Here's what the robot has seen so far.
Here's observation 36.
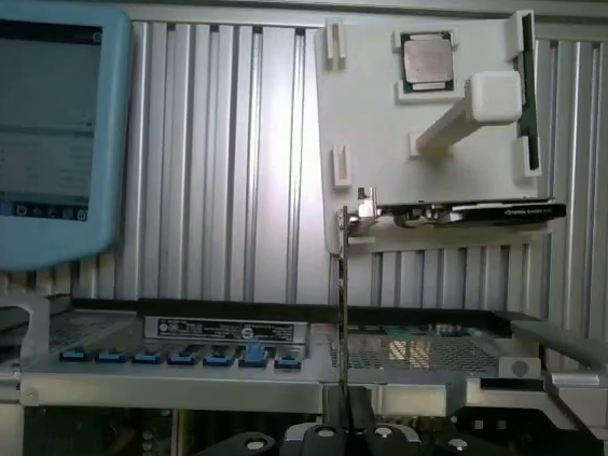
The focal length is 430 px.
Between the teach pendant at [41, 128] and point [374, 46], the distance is 29.4 cm.
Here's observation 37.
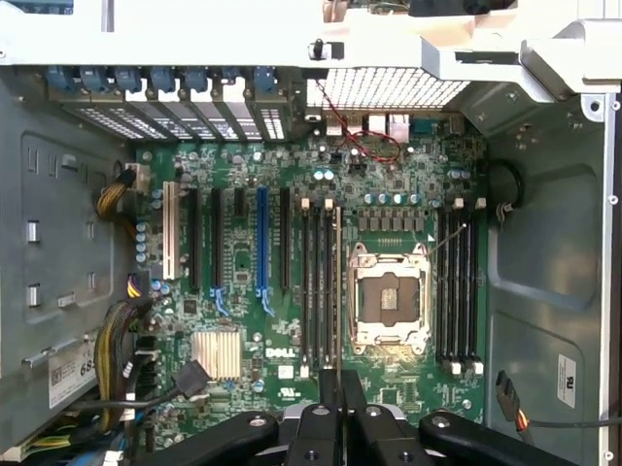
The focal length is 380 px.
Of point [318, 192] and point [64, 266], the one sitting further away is point [318, 192].
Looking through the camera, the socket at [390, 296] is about 35.6 cm away.
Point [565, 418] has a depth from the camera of 24.5 cm.
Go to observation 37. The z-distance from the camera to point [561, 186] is 25.0 cm.
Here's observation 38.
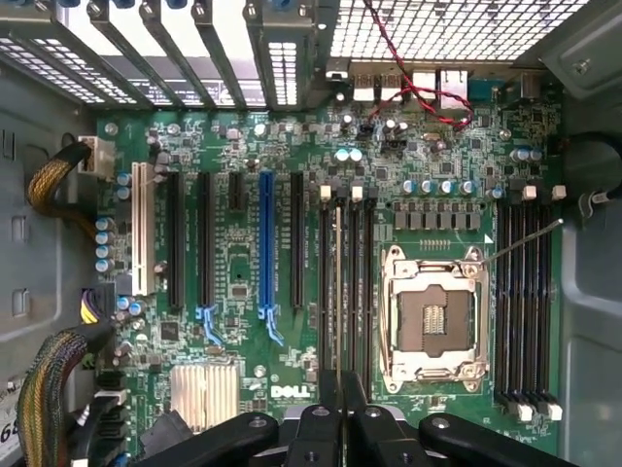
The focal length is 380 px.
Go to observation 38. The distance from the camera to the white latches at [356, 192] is 24.8 cm.
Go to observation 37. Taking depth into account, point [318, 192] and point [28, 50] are 22.7 cm apart.
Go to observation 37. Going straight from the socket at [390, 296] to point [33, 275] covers 27.5 cm.
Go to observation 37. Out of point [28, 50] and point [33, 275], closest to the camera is point [28, 50].
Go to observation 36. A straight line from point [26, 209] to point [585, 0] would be 53.9 cm long.
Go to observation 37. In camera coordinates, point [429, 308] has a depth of 35.7 cm.
